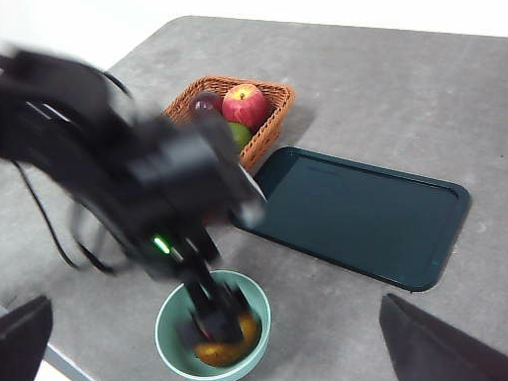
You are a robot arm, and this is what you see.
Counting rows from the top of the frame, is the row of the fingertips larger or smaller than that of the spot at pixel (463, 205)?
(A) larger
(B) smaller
A
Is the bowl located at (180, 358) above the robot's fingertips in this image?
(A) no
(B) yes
A
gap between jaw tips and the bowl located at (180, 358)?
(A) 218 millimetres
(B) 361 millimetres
B
